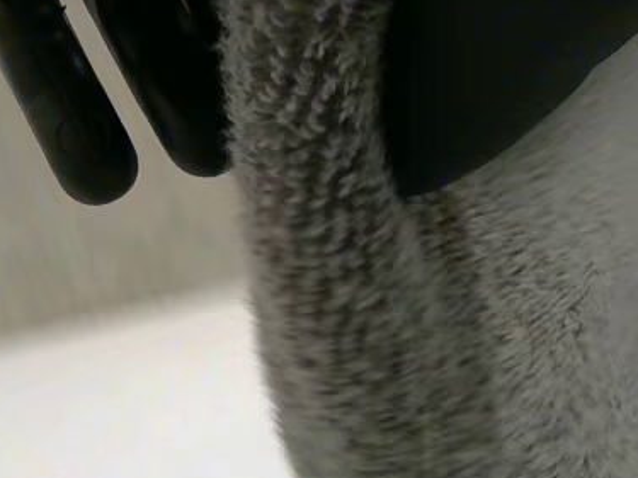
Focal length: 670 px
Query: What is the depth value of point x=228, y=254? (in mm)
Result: Its depth is about 776 mm.
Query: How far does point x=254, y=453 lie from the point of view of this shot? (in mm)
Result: The depth is 441 mm.
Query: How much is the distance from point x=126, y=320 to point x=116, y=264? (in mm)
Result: That's roughly 64 mm.
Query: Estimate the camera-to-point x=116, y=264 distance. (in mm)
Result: The depth is 747 mm.
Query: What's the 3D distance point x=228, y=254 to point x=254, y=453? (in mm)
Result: Around 362 mm.
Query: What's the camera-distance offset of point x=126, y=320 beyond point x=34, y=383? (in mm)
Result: By about 123 mm.
